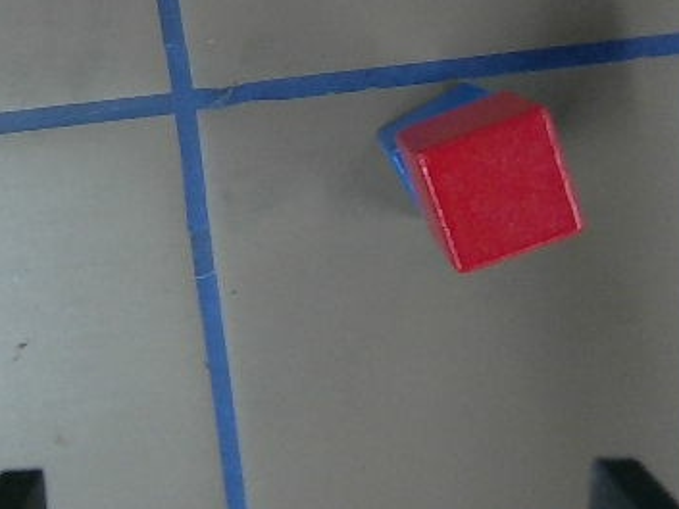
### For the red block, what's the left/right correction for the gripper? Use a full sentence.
For the fingers to line up with the red block, the hand should shift 7.3 cm to the right.

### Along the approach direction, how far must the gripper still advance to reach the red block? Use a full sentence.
The approach-axis offset between the TCP and the red block is 16.0 cm.

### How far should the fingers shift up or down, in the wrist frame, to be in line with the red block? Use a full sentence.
In the wrist camera image, the vertical offset of the red block from the gripper's pointing line is 3.7 cm up.

